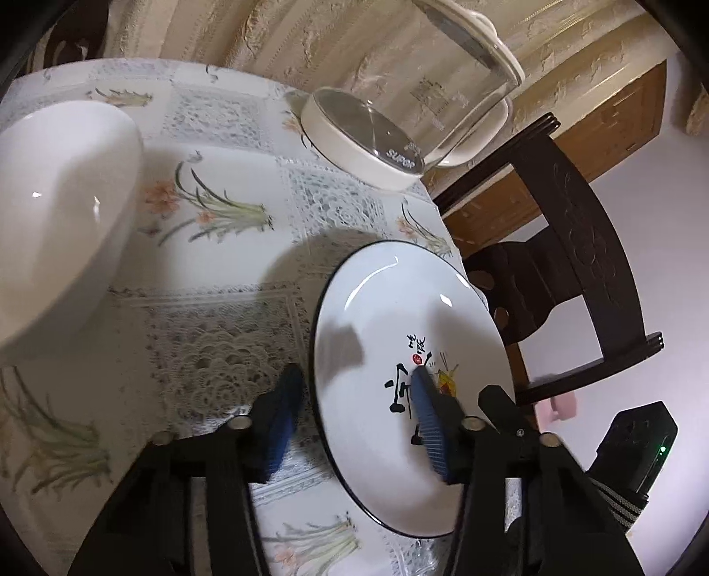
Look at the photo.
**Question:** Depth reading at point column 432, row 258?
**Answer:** Approximately 181 mm.

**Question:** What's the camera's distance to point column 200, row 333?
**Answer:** Point column 200, row 333 sits about 108 mm away.

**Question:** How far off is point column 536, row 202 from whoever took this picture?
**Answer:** Estimated at 320 mm.

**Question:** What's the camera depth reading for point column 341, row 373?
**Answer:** Roughly 135 mm.

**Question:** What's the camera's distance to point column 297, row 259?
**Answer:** Around 156 mm.

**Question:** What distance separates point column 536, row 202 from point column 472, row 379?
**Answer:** It's about 301 mm.

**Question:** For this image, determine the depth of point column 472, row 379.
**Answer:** It's 191 mm away.

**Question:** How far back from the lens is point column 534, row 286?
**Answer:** 350 mm.

